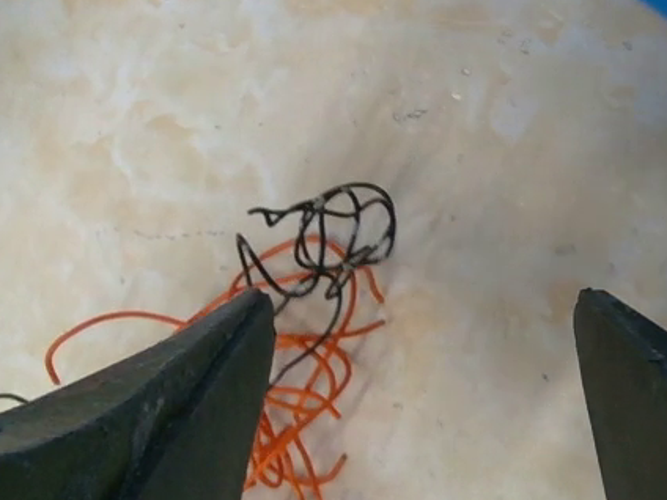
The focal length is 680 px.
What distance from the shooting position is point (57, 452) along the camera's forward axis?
71 mm

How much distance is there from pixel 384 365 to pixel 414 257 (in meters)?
0.036

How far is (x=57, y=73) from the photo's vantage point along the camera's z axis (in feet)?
0.941

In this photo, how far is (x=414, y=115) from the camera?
0.205m

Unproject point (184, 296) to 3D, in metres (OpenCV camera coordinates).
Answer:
(-0.052, 0.016, 0.257)

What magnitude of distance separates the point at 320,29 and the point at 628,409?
0.161m

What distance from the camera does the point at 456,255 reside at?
0.657ft

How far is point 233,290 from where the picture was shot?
0.805 feet

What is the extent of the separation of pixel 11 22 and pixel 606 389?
28.3 centimetres

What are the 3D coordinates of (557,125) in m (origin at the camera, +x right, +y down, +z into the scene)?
(0.063, -0.035, 0.182)

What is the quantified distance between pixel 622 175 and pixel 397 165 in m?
0.068

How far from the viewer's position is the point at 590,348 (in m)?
0.127

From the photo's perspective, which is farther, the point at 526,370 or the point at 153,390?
the point at 526,370

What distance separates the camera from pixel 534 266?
18.8 centimetres

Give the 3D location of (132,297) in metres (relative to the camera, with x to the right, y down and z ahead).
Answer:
(-0.073, 0.017, 0.271)

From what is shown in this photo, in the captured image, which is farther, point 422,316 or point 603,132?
point 422,316

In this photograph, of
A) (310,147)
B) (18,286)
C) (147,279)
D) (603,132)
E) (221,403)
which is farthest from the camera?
(18,286)

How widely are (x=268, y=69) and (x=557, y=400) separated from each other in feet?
0.463

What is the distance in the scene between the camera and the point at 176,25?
0.253 meters

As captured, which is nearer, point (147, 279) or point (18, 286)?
point (147, 279)

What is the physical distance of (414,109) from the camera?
20.5 cm

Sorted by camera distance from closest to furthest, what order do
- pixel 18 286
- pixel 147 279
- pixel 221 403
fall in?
pixel 221 403 < pixel 147 279 < pixel 18 286

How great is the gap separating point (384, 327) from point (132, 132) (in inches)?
4.90
